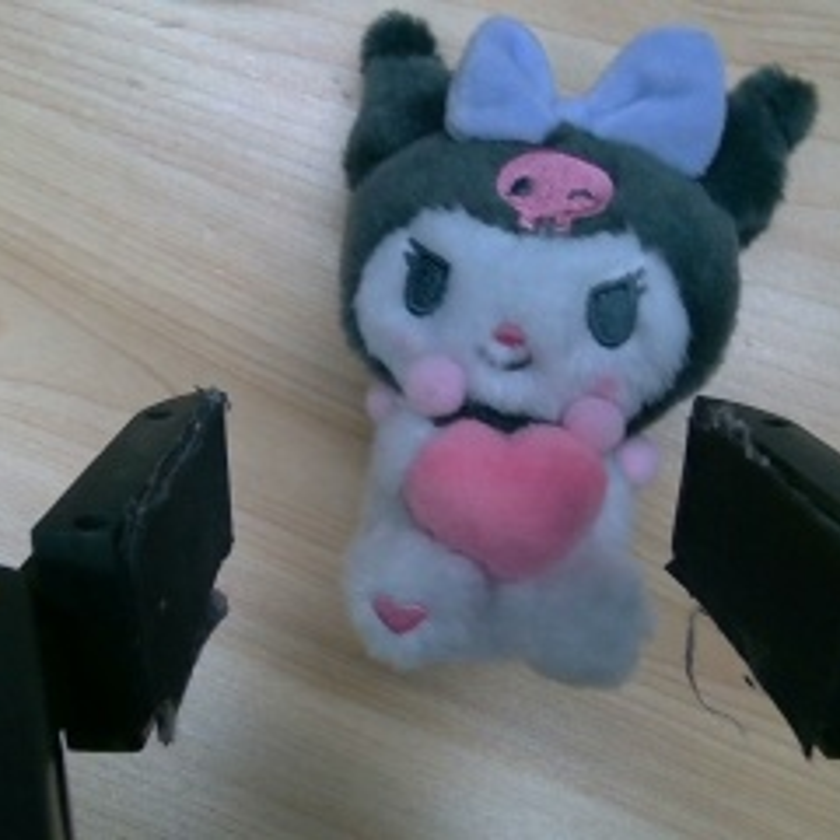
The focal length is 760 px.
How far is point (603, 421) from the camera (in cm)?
12.2
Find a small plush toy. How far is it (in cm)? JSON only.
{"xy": [558, 215], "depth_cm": 12.2}
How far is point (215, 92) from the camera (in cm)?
16.8
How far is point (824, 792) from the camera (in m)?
0.169
